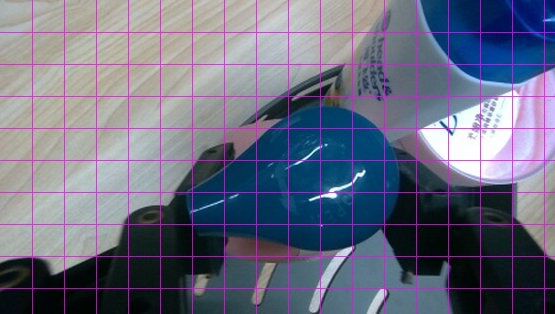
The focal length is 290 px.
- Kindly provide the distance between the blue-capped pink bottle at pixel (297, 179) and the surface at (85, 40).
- Around 23.4 centimeters.
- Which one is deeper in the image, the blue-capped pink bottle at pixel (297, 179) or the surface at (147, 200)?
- The surface at (147, 200).
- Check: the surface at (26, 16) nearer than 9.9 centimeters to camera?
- No.
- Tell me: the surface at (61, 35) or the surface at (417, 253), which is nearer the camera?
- The surface at (417, 253).
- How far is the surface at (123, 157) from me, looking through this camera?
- Around 20.5 centimeters.
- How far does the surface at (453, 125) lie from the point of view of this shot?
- Around 15.3 centimeters.
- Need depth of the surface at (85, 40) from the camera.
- Around 21.7 centimeters.
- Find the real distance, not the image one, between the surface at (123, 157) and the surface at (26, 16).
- Around 13.5 centimeters.
